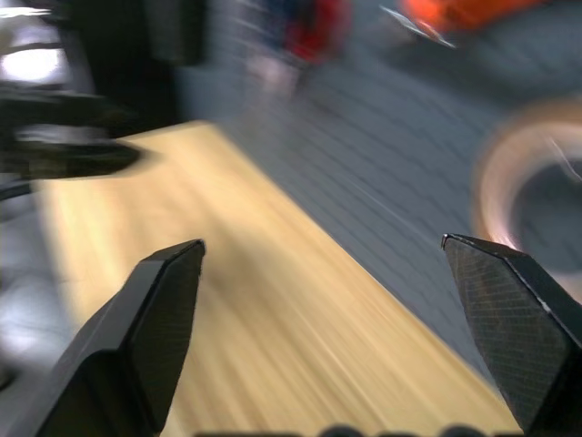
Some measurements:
The segment joining the surface at column 232, row 345 and the surface at column 497, row 164 has a length of 0.26 metres.
The camera depth at the surface at column 551, row 419 is 0.07 metres.
The camera depth at the surface at column 108, row 393 is 0.06 metres.
distance from the surface at column 551, row 419 to the surface at column 521, row 143 is roughly 0.19 metres
The surface at column 108, row 393 and the surface at column 243, row 99 are 0.48 metres apart.
The surface at column 454, row 216 is more remote from the camera than the surface at column 521, row 143 by 0.06 metres.
Of the surface at column 497, row 164 and the surface at column 232, row 345, the one in front from the camera's view is the surface at column 497, row 164.
